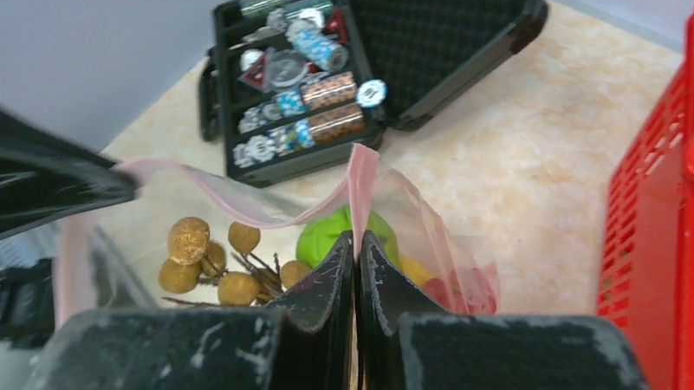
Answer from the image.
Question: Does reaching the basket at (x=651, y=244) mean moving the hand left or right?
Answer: right

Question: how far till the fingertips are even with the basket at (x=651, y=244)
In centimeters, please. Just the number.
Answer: 6.0

